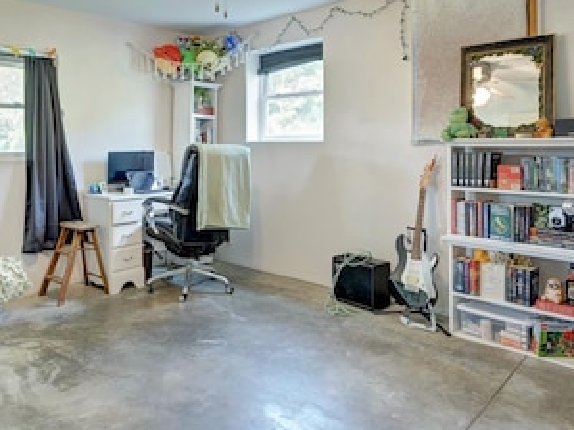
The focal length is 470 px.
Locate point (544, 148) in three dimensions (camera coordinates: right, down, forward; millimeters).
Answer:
(1586, -464, 3304)

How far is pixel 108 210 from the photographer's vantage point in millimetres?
3858

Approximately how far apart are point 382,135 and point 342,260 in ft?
3.43

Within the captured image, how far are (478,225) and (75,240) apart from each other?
2975mm

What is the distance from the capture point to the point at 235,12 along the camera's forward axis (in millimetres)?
4133

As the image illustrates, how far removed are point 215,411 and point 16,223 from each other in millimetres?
2513

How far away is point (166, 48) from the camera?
4.47m

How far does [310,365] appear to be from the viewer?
9.44ft

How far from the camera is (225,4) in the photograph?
388cm

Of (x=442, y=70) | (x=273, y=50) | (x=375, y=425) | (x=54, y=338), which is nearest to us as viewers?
(x=375, y=425)

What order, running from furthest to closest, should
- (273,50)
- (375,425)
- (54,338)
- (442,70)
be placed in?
(273,50), (442,70), (54,338), (375,425)

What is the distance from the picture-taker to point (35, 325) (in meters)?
3.19

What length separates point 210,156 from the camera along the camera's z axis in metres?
3.66

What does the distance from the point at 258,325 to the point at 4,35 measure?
304cm

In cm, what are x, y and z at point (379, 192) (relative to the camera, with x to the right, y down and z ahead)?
(70, -22, 404)

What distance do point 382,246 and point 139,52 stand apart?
2.93m

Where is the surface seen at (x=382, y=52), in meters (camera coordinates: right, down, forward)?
(0.73, -1.33, 3.82)

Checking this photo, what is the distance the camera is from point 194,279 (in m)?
4.44

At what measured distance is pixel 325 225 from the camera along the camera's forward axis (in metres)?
4.39

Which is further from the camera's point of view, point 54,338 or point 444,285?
point 444,285

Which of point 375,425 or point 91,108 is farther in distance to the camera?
point 91,108

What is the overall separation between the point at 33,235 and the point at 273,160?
2.29 meters

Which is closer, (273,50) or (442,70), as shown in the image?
(442,70)
